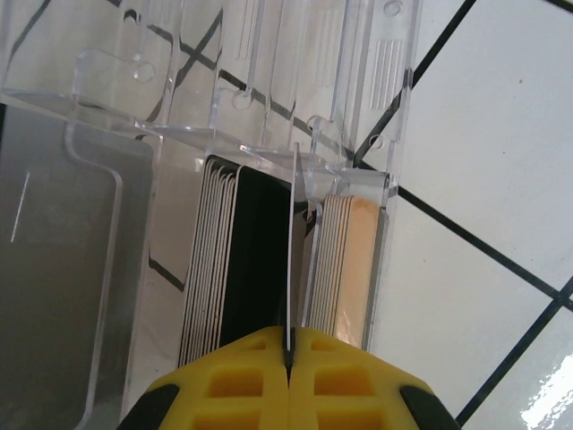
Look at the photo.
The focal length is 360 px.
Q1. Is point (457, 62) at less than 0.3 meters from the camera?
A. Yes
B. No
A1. A.

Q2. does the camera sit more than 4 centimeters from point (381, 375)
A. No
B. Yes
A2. B.

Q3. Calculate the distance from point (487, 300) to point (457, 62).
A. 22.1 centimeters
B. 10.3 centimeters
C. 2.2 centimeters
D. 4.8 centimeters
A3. B.

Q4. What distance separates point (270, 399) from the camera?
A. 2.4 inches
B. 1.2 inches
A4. A.

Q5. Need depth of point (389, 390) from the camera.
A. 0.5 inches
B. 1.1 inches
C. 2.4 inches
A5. C.

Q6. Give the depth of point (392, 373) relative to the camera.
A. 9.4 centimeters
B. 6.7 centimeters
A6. B.

